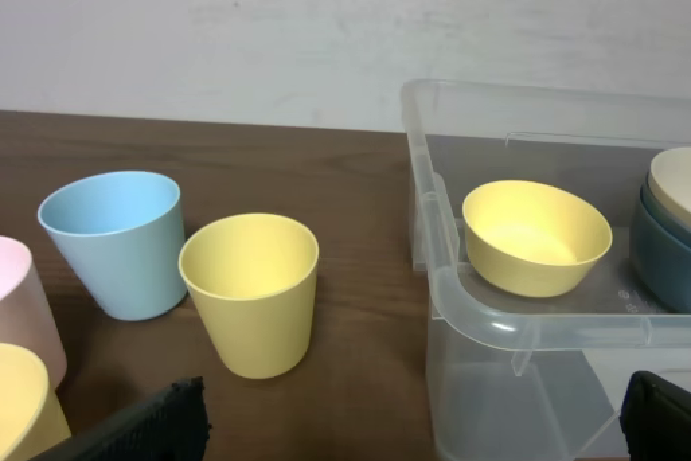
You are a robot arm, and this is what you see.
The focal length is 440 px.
Relative to the pale pinkish cup near (14, 317), the container near (494, 328) is on the right in the image.
The gripper is, relative to the blue cup near (112, 215) in this image, on the right.
For the blue cup near (112, 215) to get to the small yellow bowl near (539, 234), it must be dragged across the image to the right.
Distance to the camera of the container near (494, 328), compared with the small yellow bowl near (539, 234): closer.
The vertical direction in the picture that takes the small yellow bowl near (539, 234) to the container near (494, 328) is down.
